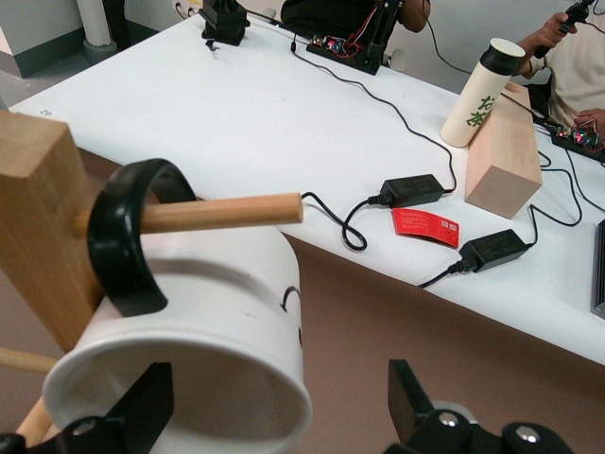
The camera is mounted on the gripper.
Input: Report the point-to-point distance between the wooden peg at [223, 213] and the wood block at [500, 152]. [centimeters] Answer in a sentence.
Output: My estimate is 65.8 cm.
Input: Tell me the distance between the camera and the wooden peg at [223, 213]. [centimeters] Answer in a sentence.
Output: I'd say 11.6 cm.
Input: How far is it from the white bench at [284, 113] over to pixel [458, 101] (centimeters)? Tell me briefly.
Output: Estimated: 36.3 cm.
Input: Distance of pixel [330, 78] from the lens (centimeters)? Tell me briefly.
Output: Somewhere near 87.7 cm.
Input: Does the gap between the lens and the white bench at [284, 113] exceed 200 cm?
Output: no
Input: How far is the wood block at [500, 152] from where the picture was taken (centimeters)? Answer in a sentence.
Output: That's 64.3 cm.
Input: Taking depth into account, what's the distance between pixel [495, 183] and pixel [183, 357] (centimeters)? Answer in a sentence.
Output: It's about 62.2 cm.
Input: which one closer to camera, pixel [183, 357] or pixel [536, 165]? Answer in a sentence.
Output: That would be pixel [183, 357].
